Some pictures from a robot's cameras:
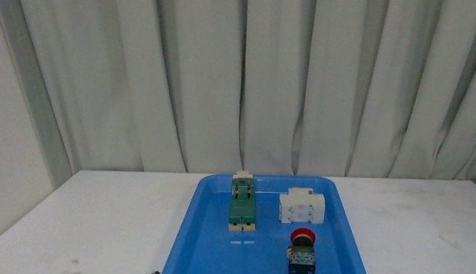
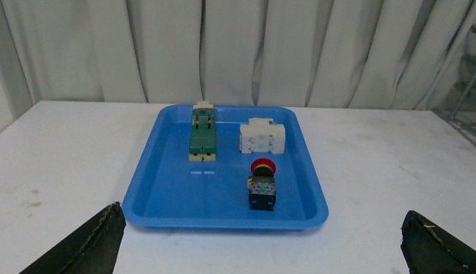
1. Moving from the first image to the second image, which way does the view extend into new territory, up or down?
down
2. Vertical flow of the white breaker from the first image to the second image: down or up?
up
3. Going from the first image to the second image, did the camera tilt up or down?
down
